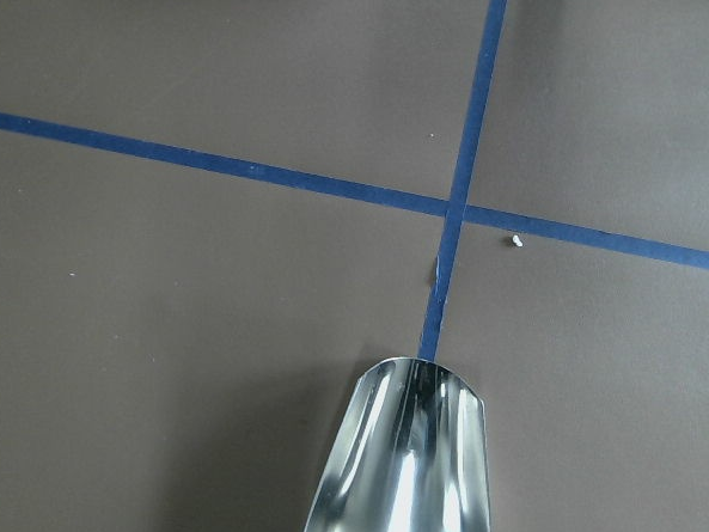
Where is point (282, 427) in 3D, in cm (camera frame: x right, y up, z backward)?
(-4.2, -9.4, -32.4)

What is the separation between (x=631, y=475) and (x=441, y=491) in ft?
0.380

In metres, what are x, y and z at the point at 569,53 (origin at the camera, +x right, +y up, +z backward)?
(0.127, 0.126, -0.322)

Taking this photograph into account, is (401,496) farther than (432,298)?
No

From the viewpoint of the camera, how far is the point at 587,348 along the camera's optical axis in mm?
319

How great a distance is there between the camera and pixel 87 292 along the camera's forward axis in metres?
0.329

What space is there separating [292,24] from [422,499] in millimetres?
279

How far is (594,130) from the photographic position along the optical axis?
0.321 metres

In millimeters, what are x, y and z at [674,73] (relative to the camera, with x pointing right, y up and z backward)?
(189, 114, -320)

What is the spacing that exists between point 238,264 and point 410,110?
136mm

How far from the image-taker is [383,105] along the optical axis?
0.325 m

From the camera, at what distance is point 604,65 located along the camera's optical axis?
0.321 m

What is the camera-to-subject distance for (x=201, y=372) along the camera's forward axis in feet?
1.070

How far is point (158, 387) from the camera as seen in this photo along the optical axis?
1.073 feet

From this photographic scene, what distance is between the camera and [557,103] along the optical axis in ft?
1.056

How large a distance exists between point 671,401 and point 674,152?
0.145m

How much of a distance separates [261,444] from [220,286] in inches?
3.73

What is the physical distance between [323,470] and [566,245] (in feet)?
0.631

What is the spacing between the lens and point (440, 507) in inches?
11.50

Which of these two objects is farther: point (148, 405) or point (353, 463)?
point (148, 405)

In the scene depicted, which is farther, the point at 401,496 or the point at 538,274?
the point at 538,274
